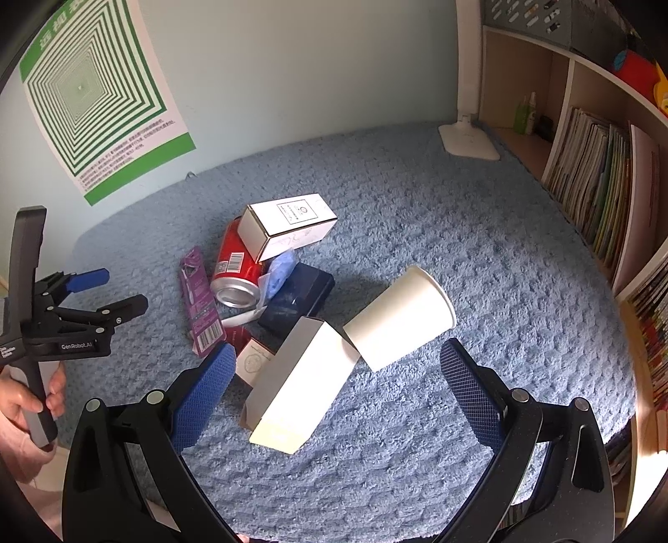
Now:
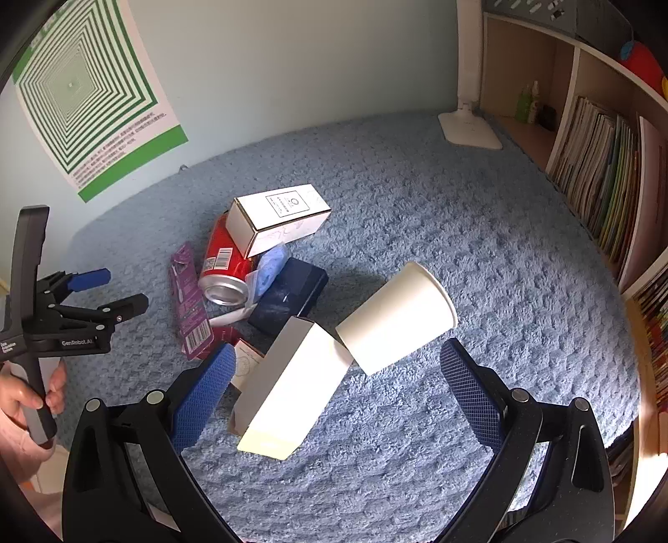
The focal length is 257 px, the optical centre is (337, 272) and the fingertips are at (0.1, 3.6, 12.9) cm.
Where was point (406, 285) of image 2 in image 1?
[408, 287]
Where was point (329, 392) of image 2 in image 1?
[336, 388]
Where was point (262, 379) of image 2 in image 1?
[273, 375]
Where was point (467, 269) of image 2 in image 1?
[465, 274]
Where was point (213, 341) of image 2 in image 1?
[222, 340]
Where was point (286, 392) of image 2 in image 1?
[295, 388]
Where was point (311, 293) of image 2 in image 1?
[319, 296]
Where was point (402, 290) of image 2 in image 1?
[404, 292]
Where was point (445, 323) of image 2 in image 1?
[445, 322]
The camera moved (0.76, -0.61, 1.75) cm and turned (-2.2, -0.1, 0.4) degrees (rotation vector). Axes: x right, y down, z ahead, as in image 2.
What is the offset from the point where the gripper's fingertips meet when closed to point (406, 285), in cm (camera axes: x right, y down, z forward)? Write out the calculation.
Match in image 1: (408, 287)
Lens distortion: small
With the camera's turn undone = (408, 287) rotated by (2.2, 0.1, -0.4) degrees = (408, 277)
Parallax in y = 277 - 285 = -8 px, too small to triangulate
Depth by eye ~ 20.8 cm
Right of the camera = (x - centre x) * depth / focal length = (406 - 337) * 20.8 / 257 = 5.6 cm
Down from the camera = (y - centre y) * depth / focal length = (285 - 272) * 20.8 / 257 = 1.1 cm
From the fingertips = (right, down, depth) - fingertips = (5.6, 1.1, 20.8) - (0.1, 3.6, 12.9) = (5.5, -2.5, 7.9) cm
Between the fingers? no
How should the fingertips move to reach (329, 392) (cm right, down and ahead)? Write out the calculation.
Match in image 1: (336, 388)
Lens distortion: small
With the camera's turn undone = (336, 388) rotated by (2.2, 0.1, -0.4) degrees = (337, 376)
Parallax in y = 376 - 392 = -16 px
Pixels from centre = 376 - 272 = 104 px
Depth = (focal length * move down - pixels from centre * move ahead) / parallax = (257 * (-0.61) - 104 * 1.75) / (-16) = (-156.77 - 182) / (-16) = -338.77 / (-16) = 21.2 cm
Right of the camera ~ -0.8 cm
Down from the camera ~ 10.7 cm
From the fingertips = (right, down, depth) - fingertips = (-0.8, 10.7, 21.2) - (0.1, 3.6, 12.9) = (-0.9, 7.1, 8.3) cm
Between the fingers? no
